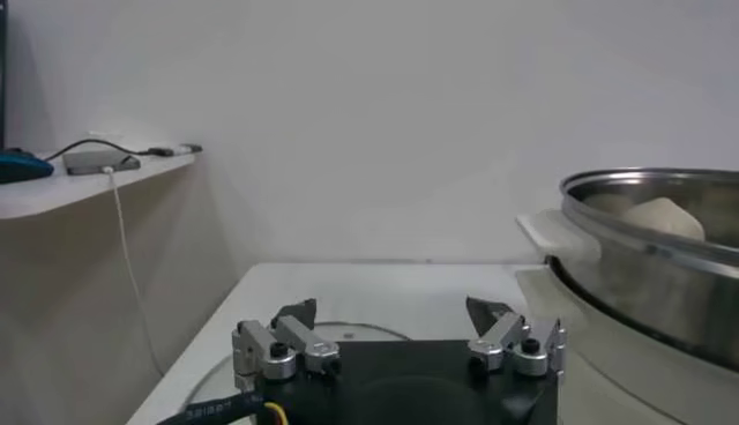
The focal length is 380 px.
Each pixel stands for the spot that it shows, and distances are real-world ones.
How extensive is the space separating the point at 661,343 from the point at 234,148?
64.9 centimetres

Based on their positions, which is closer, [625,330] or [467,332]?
[625,330]

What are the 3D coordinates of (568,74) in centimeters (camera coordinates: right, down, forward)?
(31.5, -22.8, 60.7)

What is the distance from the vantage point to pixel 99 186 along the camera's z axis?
0.465m

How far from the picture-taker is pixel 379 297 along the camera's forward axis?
1.971 ft

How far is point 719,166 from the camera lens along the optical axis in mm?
635

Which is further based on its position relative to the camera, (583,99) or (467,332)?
(583,99)

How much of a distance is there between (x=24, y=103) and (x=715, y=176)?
3.448ft

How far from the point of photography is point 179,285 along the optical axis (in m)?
0.764

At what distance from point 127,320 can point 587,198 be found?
870 mm

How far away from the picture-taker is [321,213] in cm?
70.5

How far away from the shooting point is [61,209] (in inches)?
28.21

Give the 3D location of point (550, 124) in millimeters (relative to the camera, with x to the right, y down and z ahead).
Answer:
(297, -154, 633)

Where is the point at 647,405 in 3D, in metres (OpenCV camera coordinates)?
(0.197, 0.136, 0.269)

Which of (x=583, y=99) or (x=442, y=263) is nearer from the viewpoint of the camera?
(x=583, y=99)

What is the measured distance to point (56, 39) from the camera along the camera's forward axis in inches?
25.26

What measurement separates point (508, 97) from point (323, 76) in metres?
0.309

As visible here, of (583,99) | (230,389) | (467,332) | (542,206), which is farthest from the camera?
(542,206)

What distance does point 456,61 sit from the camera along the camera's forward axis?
61.4 centimetres

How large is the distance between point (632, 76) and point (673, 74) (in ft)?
0.206

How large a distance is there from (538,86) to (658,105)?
198mm

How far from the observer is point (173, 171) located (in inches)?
27.47

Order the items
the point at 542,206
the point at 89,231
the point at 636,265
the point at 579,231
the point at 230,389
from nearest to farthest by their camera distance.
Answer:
the point at 636,265, the point at 579,231, the point at 230,389, the point at 542,206, the point at 89,231
